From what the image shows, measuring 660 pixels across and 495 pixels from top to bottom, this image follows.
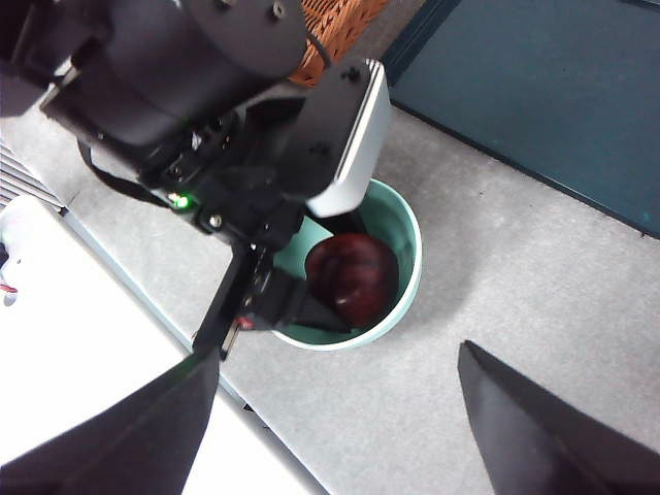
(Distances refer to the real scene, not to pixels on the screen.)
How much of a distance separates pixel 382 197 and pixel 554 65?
0.173m

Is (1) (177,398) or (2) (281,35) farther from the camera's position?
(2) (281,35)

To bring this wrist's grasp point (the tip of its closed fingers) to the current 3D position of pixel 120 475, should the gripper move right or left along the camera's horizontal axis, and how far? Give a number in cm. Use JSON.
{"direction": "left", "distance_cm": 3.7}

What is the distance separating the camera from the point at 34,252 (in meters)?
0.476

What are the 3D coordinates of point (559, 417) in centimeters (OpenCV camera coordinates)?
(3.9, 3.0, 8.3)

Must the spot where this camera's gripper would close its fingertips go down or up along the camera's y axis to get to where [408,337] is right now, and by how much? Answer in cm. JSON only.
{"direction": "down", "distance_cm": 3.4}

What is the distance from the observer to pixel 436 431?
11.64 inches

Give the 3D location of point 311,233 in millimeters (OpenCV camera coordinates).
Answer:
(-19, -9, 343)

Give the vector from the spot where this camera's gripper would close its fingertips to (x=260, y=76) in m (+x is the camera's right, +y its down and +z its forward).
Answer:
(-0.026, -0.084, 0.026)

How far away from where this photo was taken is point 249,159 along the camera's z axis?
0.684 ft

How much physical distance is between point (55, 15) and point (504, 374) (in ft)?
0.538

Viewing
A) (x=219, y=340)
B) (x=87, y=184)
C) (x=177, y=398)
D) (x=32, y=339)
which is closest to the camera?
(x=177, y=398)

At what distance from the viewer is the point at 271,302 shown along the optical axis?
0.239 metres

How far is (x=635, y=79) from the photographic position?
32.3cm

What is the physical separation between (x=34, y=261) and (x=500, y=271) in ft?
1.457

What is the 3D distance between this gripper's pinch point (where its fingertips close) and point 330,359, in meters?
0.217

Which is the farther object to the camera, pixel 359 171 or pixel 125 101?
pixel 359 171

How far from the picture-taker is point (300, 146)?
185mm

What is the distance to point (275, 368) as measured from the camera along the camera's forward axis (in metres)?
0.346

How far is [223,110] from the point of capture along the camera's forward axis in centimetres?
16.5

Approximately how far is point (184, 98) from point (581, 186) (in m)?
0.265

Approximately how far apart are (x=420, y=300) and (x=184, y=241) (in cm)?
21.8

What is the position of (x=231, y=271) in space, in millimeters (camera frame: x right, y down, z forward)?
(-53, 13, 233)

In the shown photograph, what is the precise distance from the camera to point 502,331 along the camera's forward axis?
0.302 metres

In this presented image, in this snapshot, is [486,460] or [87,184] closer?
[486,460]

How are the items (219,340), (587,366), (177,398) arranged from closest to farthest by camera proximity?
(177,398) < (219,340) < (587,366)

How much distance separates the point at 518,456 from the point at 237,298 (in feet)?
0.540
